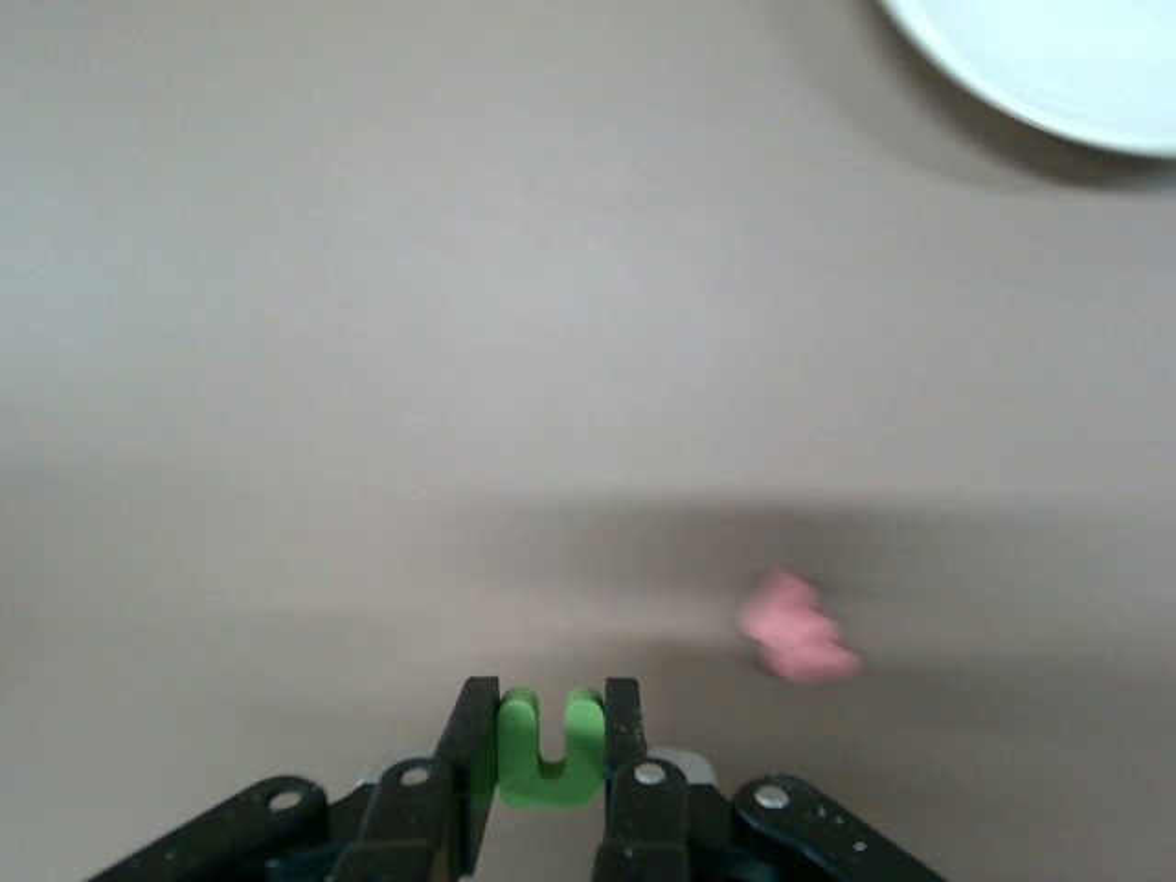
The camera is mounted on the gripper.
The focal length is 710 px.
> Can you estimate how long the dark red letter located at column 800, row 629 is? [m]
approximately 0.04 metres
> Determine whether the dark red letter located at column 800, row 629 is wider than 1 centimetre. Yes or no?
yes
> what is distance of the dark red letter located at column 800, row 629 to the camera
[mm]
approximately 239 millimetres
